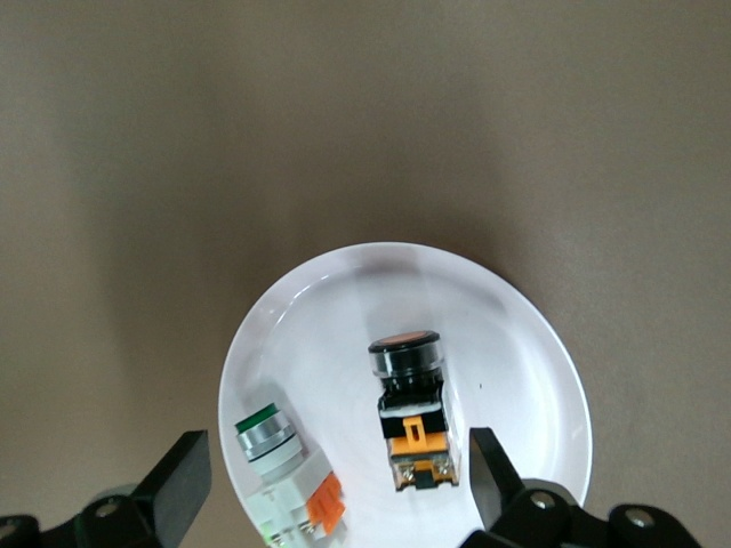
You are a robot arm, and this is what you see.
1. Determine whether the plate at pixel (298,353) is within 15 centimetres of the end-effector fingertips. Answer yes or no.
Yes
